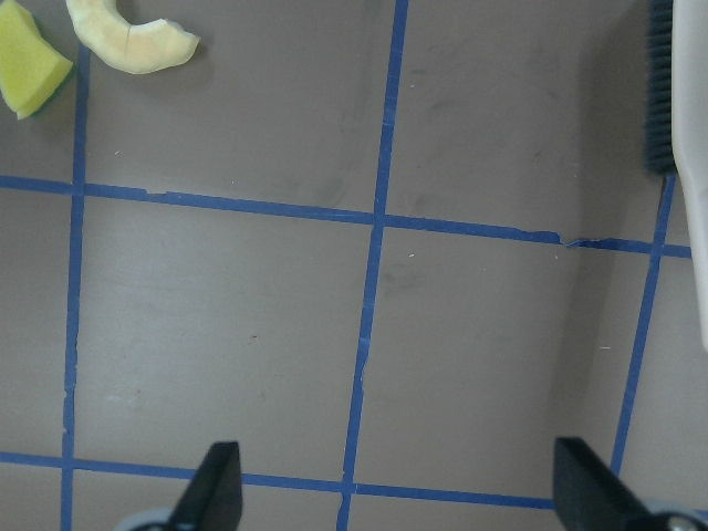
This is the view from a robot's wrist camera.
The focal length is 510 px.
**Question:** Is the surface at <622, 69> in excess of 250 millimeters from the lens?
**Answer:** yes

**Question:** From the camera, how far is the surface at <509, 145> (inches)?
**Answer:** 16.5 inches

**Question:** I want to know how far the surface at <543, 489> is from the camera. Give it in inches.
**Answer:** 18.2 inches

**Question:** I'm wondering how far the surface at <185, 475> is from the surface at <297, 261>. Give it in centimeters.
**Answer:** 21.6 centimeters

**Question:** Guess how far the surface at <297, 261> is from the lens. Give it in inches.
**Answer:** 16.8 inches

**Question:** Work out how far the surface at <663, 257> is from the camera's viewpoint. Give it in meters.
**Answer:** 0.434 meters

